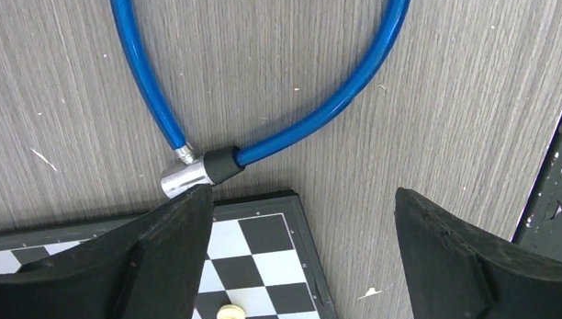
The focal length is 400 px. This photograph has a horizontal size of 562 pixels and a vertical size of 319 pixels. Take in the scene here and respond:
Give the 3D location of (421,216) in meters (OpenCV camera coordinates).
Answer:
(0.040, 0.016, 0.111)

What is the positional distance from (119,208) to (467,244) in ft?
1.029

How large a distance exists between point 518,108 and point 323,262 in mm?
193

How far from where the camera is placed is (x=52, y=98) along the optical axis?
29.8 cm

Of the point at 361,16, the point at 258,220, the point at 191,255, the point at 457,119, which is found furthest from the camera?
the point at 258,220

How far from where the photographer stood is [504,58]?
229 millimetres

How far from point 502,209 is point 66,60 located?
1.080ft

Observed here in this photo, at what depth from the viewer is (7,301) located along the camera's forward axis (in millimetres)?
52

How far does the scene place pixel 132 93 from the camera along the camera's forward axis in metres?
0.285

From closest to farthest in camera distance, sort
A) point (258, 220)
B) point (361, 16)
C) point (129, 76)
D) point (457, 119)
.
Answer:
point (361, 16)
point (457, 119)
point (129, 76)
point (258, 220)

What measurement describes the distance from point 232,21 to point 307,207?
5.84 inches

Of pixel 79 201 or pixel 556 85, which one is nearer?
pixel 556 85

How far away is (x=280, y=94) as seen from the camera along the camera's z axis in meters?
0.266

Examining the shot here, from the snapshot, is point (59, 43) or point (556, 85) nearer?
point (556, 85)

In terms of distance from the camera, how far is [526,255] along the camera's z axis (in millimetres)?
78

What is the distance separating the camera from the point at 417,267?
0.382ft

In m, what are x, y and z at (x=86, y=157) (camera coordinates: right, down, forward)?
(-0.151, -0.002, 0.322)

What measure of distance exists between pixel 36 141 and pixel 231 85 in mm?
169

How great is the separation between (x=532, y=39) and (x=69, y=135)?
12.91 inches

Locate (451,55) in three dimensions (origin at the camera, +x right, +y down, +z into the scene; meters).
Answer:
(0.105, -0.064, 0.234)

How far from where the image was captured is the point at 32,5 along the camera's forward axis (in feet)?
0.864

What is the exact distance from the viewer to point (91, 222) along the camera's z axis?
0.334 m

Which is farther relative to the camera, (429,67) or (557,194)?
(557,194)
